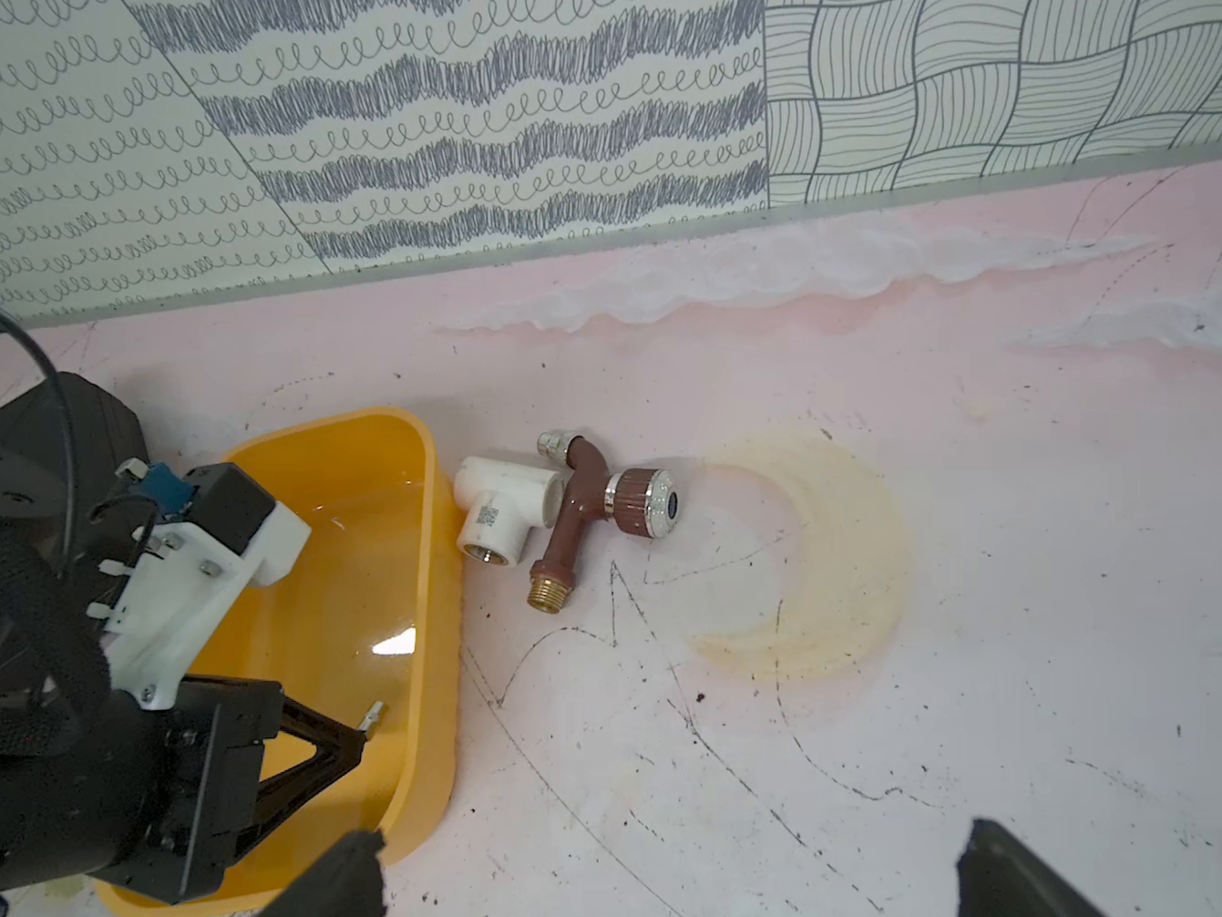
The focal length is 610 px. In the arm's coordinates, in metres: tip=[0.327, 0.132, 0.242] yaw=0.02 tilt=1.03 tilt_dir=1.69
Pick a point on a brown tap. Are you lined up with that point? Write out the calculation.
Brown tap: pixel (587, 507)
Where the gripper would land if lowered straight down: (750, 897)
Gap right in the image: about -0.083 m
Gap up in the image: about 0.188 m
Image right, in the arm's axes = (cos(yaw), sin(yaw)) = (cos(0.02), sin(0.02)) = (1.000, 0.020)
Image up, in the arm's axes = (-sin(yaw), cos(yaw)) = (-0.020, 1.000)
Move = gap right * image right + gap up * image up = -0.083 * (1.000, 0.020) + 0.188 * (-0.020, 1.000) = (-0.087, 0.186) m
New position = tip + move = (0.327, 0.132) + (-0.087, 0.186) = (0.240, 0.318) m
Distance to move = sqrt((-0.087)^2 + 0.186^2) = 0.205 m
Lined up (within 0.02 m)? 0.205 >= 0.02, so no
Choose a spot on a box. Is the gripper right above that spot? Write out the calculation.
Box: pixel (419, 638)
Where the gripper would land if lowered straight down: (750, 897)
Gap right in the image: about -0.151 m
Gap up in the image: about 0.100 m
Image right, in the arm's axes = (cos(yaw), sin(yaw)) = (cos(0.02), sin(0.02)) = (1.000, 0.020)
Image up, in the arm's axes = (-sin(yaw), cos(yaw)) = (-0.020, 1.000)
Move = gap right * image right + gap up * image up = -0.151 * (1.000, 0.020) + 0.100 * (-0.020, 1.000) = (-0.153, 0.097) m
New position = tip + move = (0.327, 0.132) + (-0.153, 0.097) = (0.174, 0.229) m
Distance to move = sqrt((-0.153)^2 + 0.097^2) = 0.181 m
Lined up (within 0.02 m)? 0.181 >= 0.02, so no
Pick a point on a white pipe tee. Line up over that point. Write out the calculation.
White pipe tee: pixel (506, 516)
Where the gripper would land if lowered straight down: (750, 897)
Gap right in the image: about -0.129 m
Gap up in the image: about 0.181 m
Image right, in the arm's axes = (cos(yaw), sin(yaw)) = (cos(0.02), sin(0.02)) = (1.000, 0.020)
Image up, in the arm's axes = (-sin(yaw), cos(yaw)) = (-0.020, 1.000)
Move = gap right * image right + gap up * image up = -0.129 * (1.000, 0.020) + 0.181 * (-0.020, 1.000) = (-0.133, 0.178) m
New position = tip + move = (0.327, 0.132) + (-0.133, 0.178) = (0.194, 0.310) m
Distance to move = sqrt((-0.133)^2 + 0.178^2) = 0.222 m
Lined up before moving (within 0.02 m)? 0.222 >= 0.02, so no
